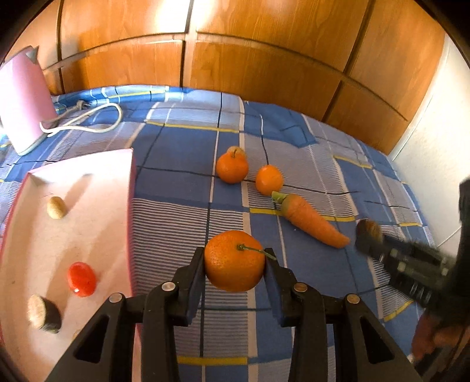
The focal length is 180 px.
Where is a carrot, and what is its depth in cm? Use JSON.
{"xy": [311, 220], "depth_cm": 18.7}
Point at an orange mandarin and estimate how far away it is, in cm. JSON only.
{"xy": [231, 271], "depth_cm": 9.6}
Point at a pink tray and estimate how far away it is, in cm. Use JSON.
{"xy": [130, 188], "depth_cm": 16.3}
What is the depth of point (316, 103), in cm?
39.0
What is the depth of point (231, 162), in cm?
20.6
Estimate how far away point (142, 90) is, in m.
0.33
